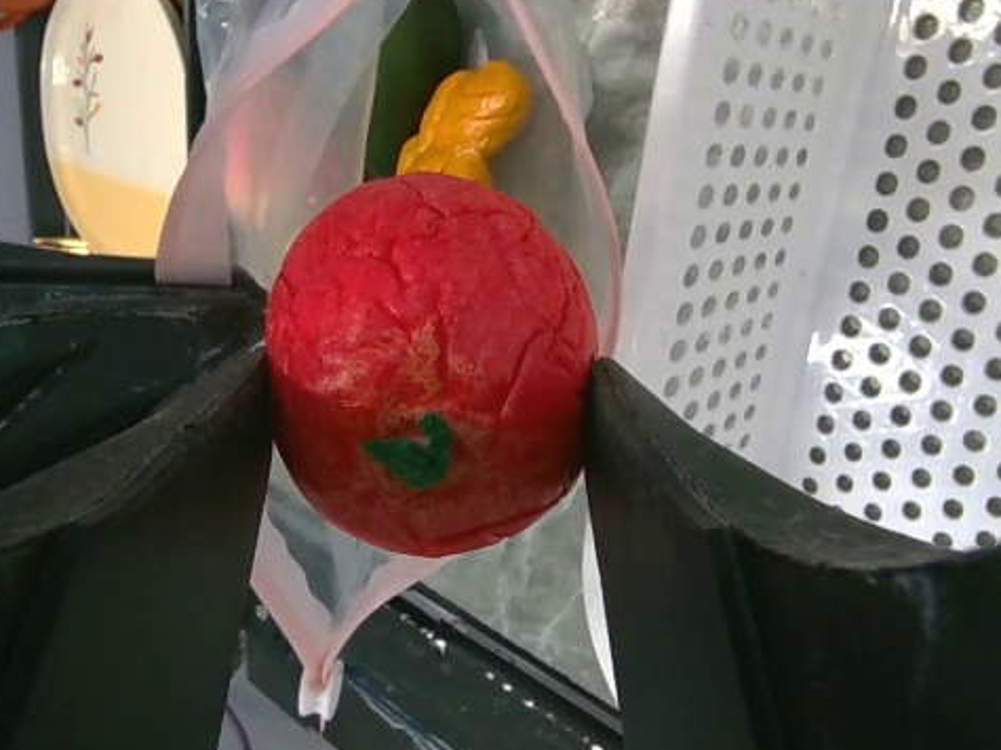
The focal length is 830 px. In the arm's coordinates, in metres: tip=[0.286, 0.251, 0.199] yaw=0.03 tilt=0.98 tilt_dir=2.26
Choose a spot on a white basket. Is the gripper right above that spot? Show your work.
White basket: at (873, 243)
Where the gripper would land: (787, 270)
Error right in the image ≈ 0.020 m
Error up in the image ≈ 0.008 m
Image right, in the arm's axes = (cos(yaw), sin(yaw)) = (cos(0.03), sin(0.03)) = (1.000, 0.030)
Image up, in the arm's axes = (-sin(yaw), cos(yaw)) = (-0.030, 1.000)
Move = error right × image right + error up × image up = 0.020 × (1.000, 0.030) + 0.008 × (-0.030, 1.000) = (0.020, 0.009) m
Goal = tip + move = (0.286, 0.251) + (0.020, 0.009) = (0.306, 0.260) m
Distance to move = √(0.020² + 0.009²) = 0.022 m
Lined up (within 0.02 m)? 0.022 ≥ 0.02, so no
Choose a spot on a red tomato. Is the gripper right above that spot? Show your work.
Red tomato: at (433, 319)
Where the gripper would land: (787, 270)
Error right in the image ≈ 0.018 m, ignoring height (the point only appears left of the landing spot because of the viewpoint)
Error up in the image ≈ 0.015 m, ignoring height (the point only appears below the landing spot because of the viewpoint)
Image right, in the arm's axes = (cos(yaw), sin(yaw)) = (cos(0.03), sin(0.03)) = (1.000, 0.030)
Image up, in the arm's axes = (-sin(yaw), cos(yaw)) = (-0.030, 1.000)
Move = error right × image right + error up × image up = 0.018 × (1.000, 0.030) + 0.015 × (-0.030, 1.000) = (0.018, 0.016) m
Goal = tip + move = (0.286, 0.251) + (0.018, 0.016) = (0.304, 0.267) m
Distance to move = √(0.018² + 0.016²) = 0.024 m
Lined up (within 0.02 m)? 0.024 ≥ 0.02, so no
